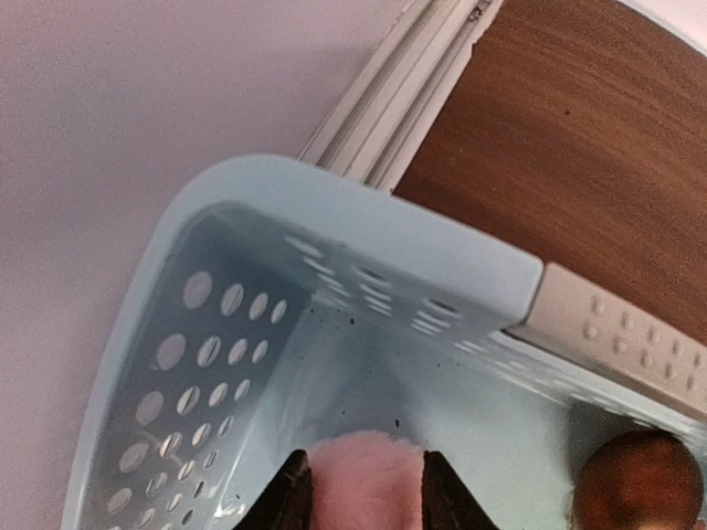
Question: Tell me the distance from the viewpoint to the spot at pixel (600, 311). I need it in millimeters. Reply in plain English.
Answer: From the lens, the spot at pixel (600, 311) is about 51 mm away.

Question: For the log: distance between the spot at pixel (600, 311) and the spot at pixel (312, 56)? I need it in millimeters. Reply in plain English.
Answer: The vector from the spot at pixel (600, 311) to the spot at pixel (312, 56) has a length of 151 mm.

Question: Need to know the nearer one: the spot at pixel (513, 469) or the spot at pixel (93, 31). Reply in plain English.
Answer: The nearer to the camera, of the spot at pixel (513, 469) and the spot at pixel (93, 31), is the spot at pixel (93, 31).

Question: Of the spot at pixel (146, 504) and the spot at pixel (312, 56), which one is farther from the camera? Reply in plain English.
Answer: Of the spot at pixel (312, 56) and the spot at pixel (146, 504), the one sitting further away is the spot at pixel (312, 56).

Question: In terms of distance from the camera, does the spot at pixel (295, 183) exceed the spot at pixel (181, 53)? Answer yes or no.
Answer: no

